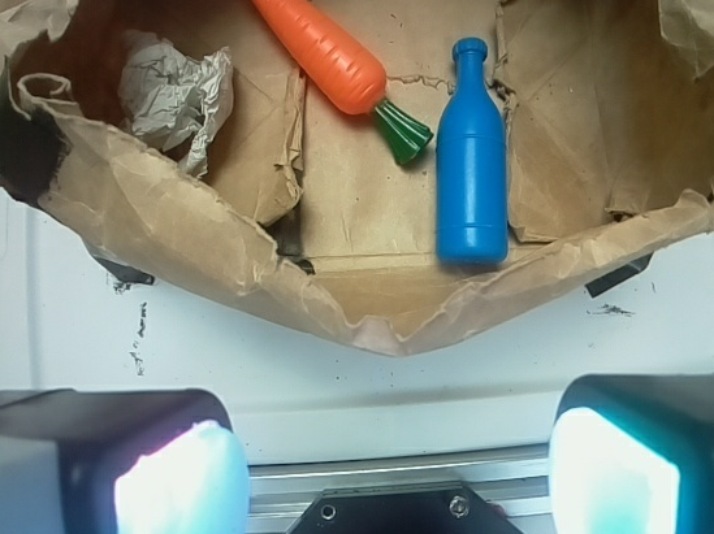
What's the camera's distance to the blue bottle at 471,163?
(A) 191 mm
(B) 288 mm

A

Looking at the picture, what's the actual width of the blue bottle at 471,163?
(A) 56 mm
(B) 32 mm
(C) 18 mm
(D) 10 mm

B

